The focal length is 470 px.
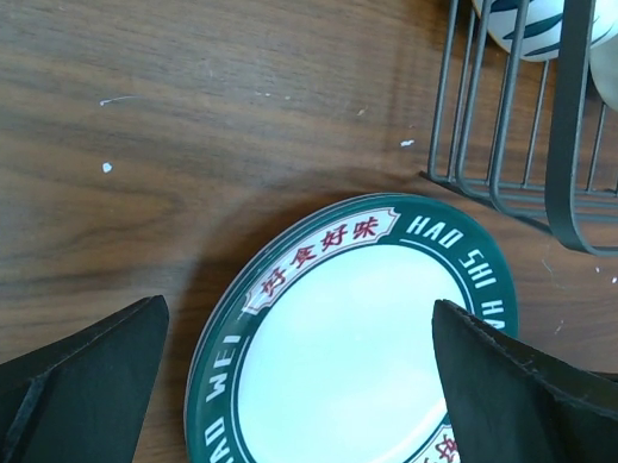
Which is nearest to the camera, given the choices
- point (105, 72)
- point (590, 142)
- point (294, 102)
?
point (105, 72)

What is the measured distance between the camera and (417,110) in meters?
0.250

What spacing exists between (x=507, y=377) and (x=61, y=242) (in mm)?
176

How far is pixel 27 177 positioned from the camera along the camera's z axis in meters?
0.182

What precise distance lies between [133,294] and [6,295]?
0.048 metres

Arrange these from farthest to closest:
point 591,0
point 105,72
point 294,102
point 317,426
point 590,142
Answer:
1. point 590,142
2. point 317,426
3. point 294,102
4. point 105,72
5. point 591,0

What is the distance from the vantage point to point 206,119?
20.5 centimetres

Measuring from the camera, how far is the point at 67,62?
17.9cm

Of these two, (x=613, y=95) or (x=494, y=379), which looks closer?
(x=494, y=379)

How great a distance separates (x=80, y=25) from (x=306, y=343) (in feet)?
0.565

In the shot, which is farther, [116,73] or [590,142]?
[590,142]

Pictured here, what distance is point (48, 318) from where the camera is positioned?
0.196 metres

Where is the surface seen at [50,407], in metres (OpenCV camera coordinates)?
(-0.047, 0.032, 0.085)

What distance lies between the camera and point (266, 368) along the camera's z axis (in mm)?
230

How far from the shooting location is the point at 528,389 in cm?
7.8

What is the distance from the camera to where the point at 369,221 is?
0.225 metres

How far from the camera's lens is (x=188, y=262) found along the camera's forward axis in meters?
0.216

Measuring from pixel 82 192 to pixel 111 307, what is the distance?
0.052 metres

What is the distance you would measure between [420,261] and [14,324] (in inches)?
7.60

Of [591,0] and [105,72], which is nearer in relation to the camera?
[591,0]

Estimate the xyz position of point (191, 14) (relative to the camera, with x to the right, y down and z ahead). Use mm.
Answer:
(-49, -90, 193)

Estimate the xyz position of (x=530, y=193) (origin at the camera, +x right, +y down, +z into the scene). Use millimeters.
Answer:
(148, -25, 304)

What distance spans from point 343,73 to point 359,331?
0.135 m
